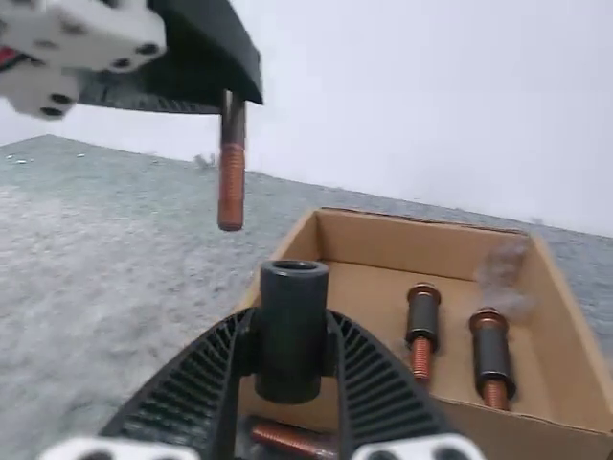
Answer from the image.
[request] Which is at a greater distance from the camera, pixel (570, 90) or pixel (41, 438)?
[reply] Pixel (570, 90) is further.
[request] Which is at a greater distance from the camera, pixel (289, 21) or pixel (9, 114)?
[reply] Pixel (9, 114) is further.
[request] Which is at a greater distance from the camera, pixel (109, 384) or pixel (62, 218)?
[reply] Pixel (62, 218) is further.
[request] In three-dimensional space, how far apart are pixel (9, 114) and pixel (62, 218), in centimeters? Roughly is fine.
[reply] Around 42 centimeters.
[request] Find the depth of pixel (541, 86). (Unit: centimeters) Roughly is fine.
[reply] That's 37 centimeters.
[request] Judging from the image, how far is pixel (289, 21) from pixel (41, 438), in centimeters? Roughly is fine.
[reply] approx 41 centimeters
